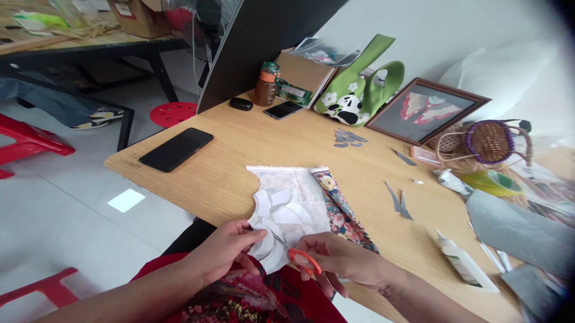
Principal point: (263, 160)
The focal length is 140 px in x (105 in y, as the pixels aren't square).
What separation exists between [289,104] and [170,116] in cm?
69.3

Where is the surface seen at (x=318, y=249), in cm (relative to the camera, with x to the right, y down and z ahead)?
(8.9, 18.9, 22.6)

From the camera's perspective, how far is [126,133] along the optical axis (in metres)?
0.977

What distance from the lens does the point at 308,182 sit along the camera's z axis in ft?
1.149

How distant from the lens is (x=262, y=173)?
345 millimetres

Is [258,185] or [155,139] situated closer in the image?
[258,185]

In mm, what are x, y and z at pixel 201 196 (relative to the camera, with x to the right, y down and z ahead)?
(-126, 96, 289)

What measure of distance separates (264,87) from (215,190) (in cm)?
46.8

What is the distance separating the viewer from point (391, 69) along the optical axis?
478 millimetres

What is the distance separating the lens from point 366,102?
1.661 ft

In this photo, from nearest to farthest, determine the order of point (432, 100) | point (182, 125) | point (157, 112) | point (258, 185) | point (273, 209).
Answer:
point (273, 209), point (258, 185), point (182, 125), point (432, 100), point (157, 112)

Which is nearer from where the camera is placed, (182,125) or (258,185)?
(258,185)

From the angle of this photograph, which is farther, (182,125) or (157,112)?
(157,112)

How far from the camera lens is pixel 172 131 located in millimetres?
384

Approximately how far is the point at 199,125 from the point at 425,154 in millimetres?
799

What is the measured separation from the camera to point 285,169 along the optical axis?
36.1 centimetres

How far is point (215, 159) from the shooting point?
35.2 cm

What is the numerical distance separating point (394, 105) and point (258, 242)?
706 millimetres

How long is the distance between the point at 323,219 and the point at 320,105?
502 millimetres

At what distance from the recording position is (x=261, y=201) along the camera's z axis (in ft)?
0.959

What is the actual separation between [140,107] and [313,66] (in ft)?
6.068

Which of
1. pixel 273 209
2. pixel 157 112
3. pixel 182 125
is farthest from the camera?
pixel 157 112

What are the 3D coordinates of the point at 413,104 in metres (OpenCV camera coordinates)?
(0.526, -0.259, 0.490)
